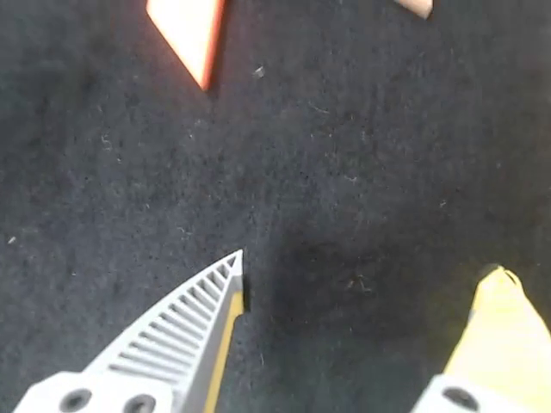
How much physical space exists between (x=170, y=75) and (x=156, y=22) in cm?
2.2

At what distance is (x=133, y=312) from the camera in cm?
14.6

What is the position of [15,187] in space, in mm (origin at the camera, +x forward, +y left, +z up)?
(154, 98, 6)

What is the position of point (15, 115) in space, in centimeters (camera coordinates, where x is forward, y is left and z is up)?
(15.7, 10.0, 3.4)

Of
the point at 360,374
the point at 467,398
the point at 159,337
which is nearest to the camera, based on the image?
the point at 467,398

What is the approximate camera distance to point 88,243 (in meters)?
0.15

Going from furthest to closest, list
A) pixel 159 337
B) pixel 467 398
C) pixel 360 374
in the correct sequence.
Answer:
pixel 360 374
pixel 159 337
pixel 467 398

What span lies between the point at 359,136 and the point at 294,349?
8.1 centimetres

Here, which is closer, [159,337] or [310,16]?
[159,337]

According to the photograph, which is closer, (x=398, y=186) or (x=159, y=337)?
(x=159, y=337)

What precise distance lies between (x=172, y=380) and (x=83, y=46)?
0.14 m

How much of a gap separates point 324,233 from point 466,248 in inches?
1.95

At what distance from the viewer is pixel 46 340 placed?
14.8cm

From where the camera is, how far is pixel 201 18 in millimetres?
149

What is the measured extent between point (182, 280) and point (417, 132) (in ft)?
0.33

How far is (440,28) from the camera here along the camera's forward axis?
145mm

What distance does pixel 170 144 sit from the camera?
150 mm

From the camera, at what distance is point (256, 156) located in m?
0.15

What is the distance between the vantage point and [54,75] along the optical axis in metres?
0.16

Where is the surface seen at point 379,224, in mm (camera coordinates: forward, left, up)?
(141, -41, -8)

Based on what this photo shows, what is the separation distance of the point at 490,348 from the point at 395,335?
50 mm

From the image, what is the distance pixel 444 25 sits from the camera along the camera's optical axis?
14.5cm

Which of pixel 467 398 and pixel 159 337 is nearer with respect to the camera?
pixel 467 398
